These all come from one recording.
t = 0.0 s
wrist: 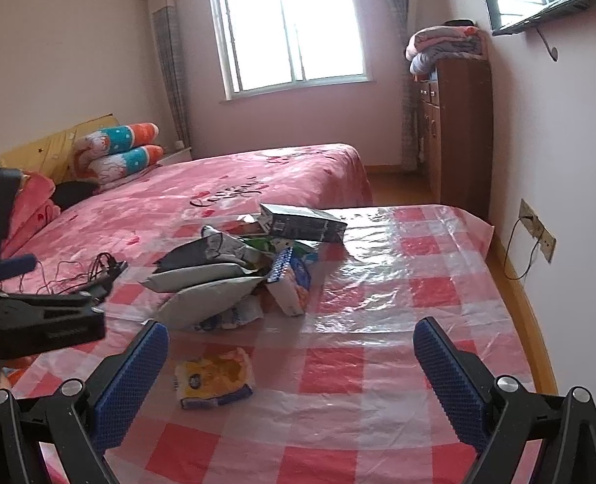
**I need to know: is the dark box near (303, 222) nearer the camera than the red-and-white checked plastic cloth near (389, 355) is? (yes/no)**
No.

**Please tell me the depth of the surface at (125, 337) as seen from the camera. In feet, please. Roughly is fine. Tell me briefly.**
Around 1 foot.

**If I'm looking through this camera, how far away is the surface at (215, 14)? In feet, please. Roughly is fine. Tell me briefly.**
Estimated at 8 feet.

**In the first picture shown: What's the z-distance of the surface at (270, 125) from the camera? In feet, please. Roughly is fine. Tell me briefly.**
Depth: 9 feet.

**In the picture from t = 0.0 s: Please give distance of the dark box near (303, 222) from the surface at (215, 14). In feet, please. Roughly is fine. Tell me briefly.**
~10 feet

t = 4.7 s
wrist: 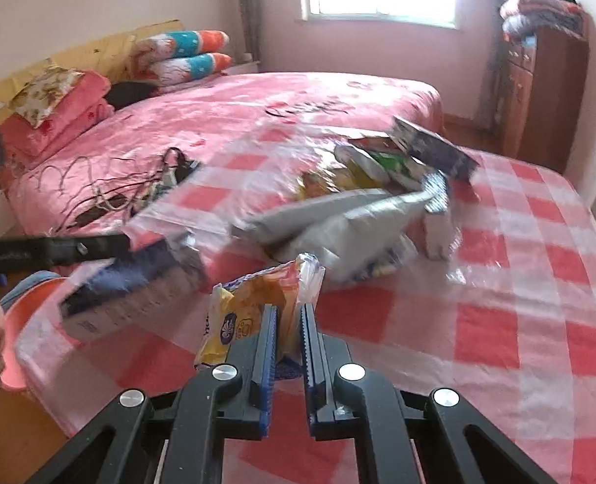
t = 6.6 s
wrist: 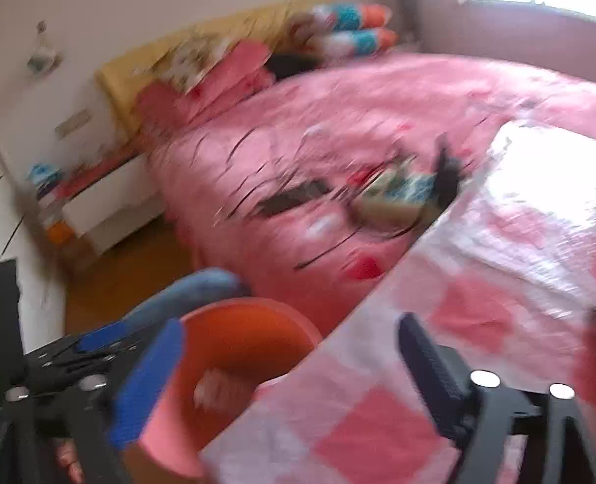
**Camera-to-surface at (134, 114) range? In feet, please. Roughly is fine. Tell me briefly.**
The camera is 5 feet from the surface at (134, 114).

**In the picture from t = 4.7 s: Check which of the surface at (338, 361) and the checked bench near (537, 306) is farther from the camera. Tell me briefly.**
The checked bench near (537, 306) is further.

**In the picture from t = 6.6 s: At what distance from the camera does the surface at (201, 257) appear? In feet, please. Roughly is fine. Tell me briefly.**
About 3 feet.

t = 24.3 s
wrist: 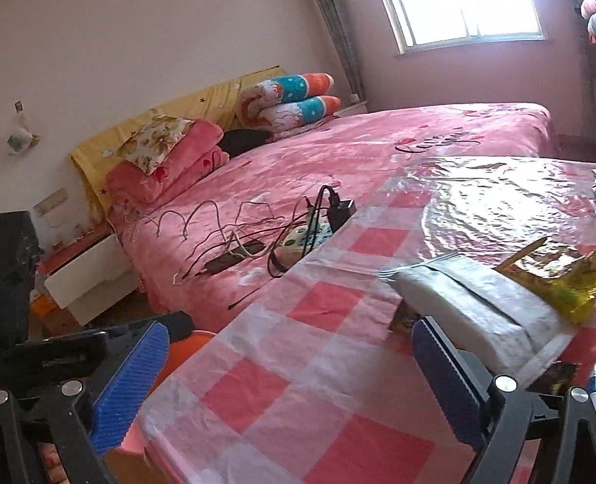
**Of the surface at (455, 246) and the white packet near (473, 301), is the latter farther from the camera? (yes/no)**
No.

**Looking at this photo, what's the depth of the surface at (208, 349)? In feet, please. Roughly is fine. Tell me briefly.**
The camera is 1 foot from the surface at (208, 349).

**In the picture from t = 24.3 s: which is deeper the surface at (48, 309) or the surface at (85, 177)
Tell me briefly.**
I think the surface at (85, 177).

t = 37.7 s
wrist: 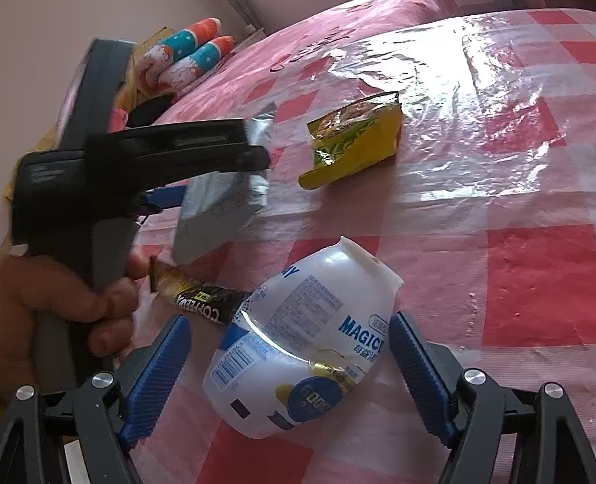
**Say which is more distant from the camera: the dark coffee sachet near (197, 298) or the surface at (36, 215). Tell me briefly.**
The dark coffee sachet near (197, 298) is deeper.

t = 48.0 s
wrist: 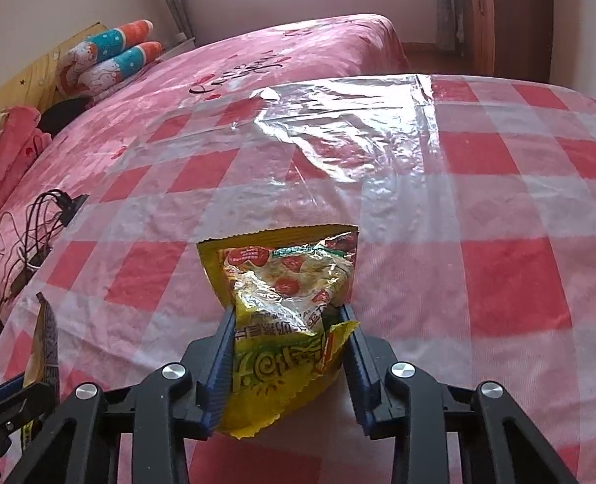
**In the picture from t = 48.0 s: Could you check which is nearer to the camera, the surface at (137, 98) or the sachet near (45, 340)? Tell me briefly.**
The sachet near (45, 340) is closer to the camera.

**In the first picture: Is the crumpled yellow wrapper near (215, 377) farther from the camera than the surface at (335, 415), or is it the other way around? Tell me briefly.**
The crumpled yellow wrapper near (215, 377) is the farther one.

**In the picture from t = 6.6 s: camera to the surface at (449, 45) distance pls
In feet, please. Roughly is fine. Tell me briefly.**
I'd say 7 feet.

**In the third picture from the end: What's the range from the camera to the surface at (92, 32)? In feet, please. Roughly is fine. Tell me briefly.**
The surface at (92, 32) sits about 5 feet away.

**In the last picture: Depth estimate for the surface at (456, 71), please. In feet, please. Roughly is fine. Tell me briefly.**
I'd say 5 feet.

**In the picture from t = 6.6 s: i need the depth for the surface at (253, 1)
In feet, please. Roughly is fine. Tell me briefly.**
Roughly 5 feet.

